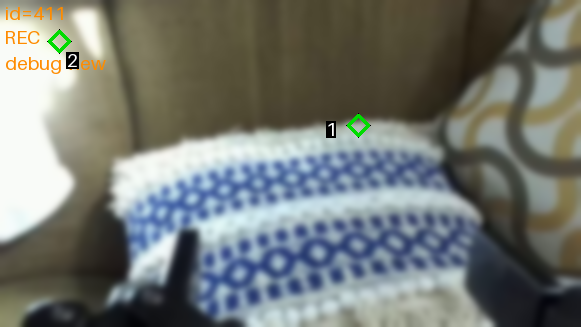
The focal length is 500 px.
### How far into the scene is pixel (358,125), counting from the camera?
Roughly 757 mm from the viewpoint.

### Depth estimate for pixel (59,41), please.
Roughly 687 mm.

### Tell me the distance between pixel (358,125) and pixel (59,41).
I'd say 447 mm.

